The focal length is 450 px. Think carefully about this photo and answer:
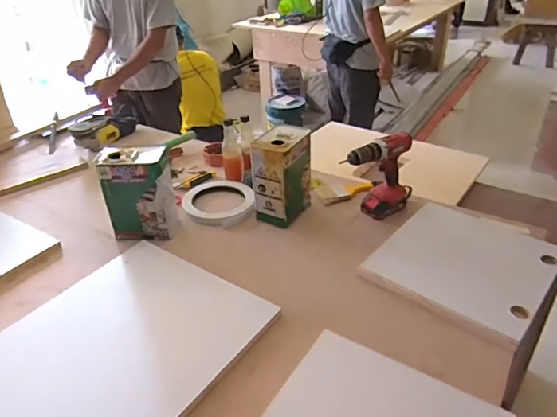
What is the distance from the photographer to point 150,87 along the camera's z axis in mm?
2071

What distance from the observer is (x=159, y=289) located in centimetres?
96.3

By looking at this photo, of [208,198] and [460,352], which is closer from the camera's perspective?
[460,352]

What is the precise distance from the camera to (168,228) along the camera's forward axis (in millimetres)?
1158

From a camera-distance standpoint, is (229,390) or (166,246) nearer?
(229,390)

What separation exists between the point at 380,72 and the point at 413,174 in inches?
43.18

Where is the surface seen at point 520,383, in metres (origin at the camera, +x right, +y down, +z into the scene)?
(0.849, 0.614, 1.575)

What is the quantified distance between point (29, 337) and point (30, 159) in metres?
0.938

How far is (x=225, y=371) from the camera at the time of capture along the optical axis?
32.07 inches

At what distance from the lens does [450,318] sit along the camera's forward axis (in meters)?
0.902

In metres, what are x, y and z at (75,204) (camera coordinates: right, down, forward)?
(-0.590, -0.013, 1.294)

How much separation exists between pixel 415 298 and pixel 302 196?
1.344 feet

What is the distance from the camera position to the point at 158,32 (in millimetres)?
1955

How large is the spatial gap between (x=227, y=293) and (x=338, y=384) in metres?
0.306

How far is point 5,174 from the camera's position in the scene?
147.5cm

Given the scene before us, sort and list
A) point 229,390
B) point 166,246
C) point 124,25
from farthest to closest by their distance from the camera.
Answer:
point 124,25
point 166,246
point 229,390

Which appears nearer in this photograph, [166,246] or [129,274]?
[129,274]

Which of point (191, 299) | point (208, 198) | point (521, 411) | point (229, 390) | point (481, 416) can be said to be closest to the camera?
point (481, 416)

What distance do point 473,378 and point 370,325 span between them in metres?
0.247

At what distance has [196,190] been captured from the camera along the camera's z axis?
4.322ft

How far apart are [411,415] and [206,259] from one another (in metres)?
0.645

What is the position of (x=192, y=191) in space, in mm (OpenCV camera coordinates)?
(-253, -50, 1313)

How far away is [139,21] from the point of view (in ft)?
6.376
